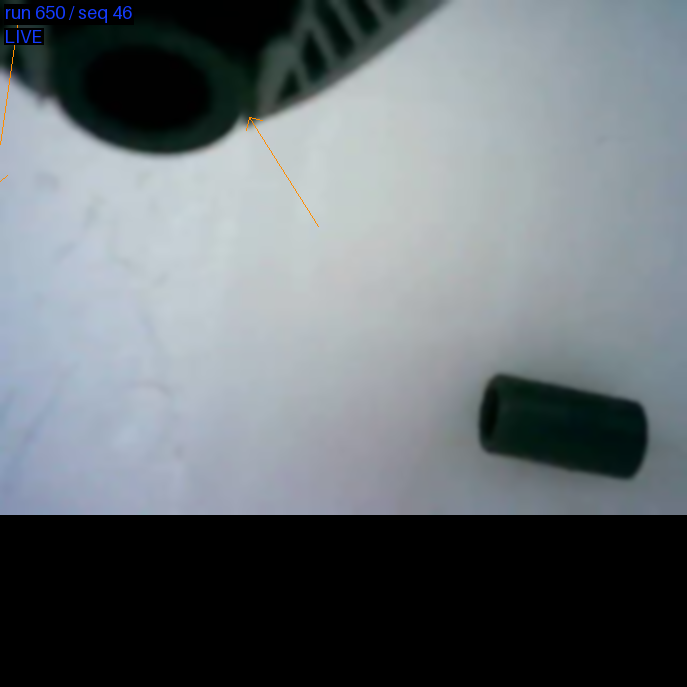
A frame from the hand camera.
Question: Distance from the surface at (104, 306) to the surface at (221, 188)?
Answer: Close to 8.9 centimetres.

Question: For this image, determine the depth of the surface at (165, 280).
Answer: Maybe 26.4 centimetres.

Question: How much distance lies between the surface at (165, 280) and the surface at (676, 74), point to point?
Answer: Close to 30.0 centimetres.

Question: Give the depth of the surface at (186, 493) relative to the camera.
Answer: The camera is 26.1 centimetres from the surface at (186, 493).

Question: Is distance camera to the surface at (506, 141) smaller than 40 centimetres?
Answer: yep

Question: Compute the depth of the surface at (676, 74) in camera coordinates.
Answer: Roughly 26.5 centimetres from the viewpoint.

